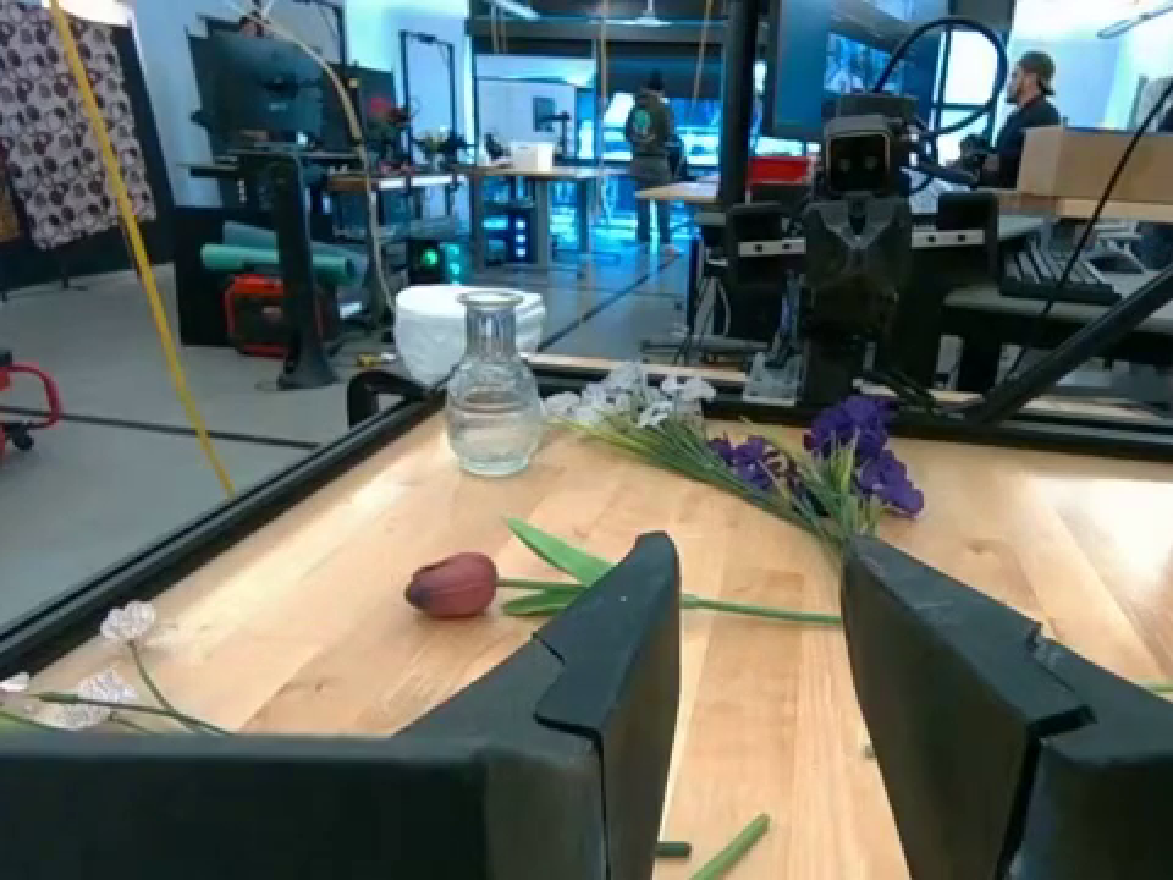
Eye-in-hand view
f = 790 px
(1) Compared to 6 cm, is the red tulip wider?
Solution: no
(2) How far away from the viewer does the red tulip sit?
Solution: 41.0 cm
